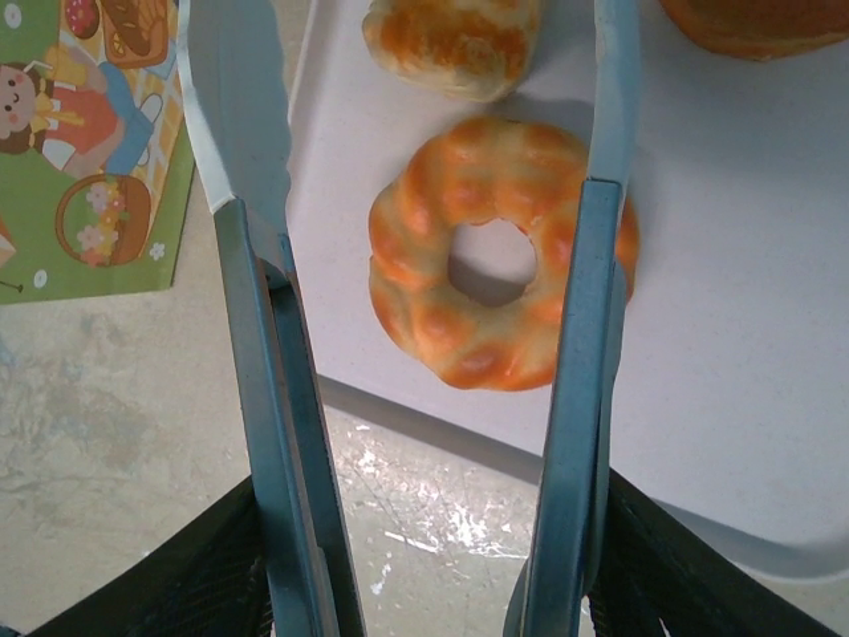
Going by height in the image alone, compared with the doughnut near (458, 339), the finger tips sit lower.
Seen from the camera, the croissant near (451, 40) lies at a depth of 0.172 metres.
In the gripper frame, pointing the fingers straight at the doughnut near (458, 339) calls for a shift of 0.010 metres right and 0.028 metres down.
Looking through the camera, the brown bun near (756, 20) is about 0.161 metres away.
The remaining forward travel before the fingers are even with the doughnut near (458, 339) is 0.104 metres.
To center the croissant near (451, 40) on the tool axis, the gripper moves 0.006 metres right and 0.074 metres up.
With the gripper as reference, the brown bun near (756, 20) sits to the right.
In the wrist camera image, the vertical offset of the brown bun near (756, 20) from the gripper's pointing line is 0.080 metres up.
